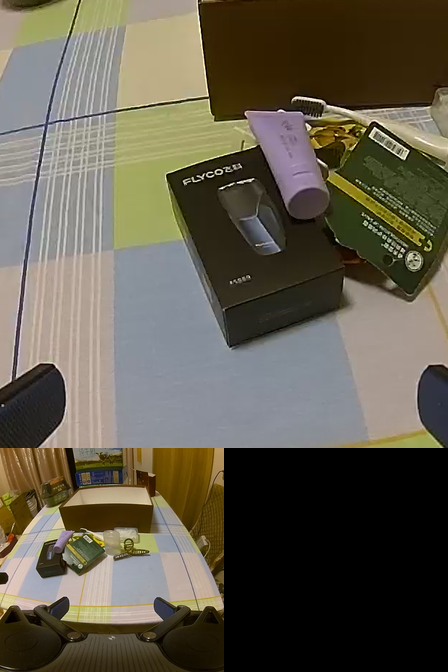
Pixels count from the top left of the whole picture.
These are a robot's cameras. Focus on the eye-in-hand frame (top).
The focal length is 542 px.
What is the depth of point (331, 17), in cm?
41.5
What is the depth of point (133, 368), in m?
0.340
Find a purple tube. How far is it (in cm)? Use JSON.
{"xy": [292, 161], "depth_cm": 34.9}
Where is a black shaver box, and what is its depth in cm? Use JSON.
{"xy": [256, 251], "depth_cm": 33.7}
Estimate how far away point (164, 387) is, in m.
0.330
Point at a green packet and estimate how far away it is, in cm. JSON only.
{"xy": [397, 208], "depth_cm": 36.6}
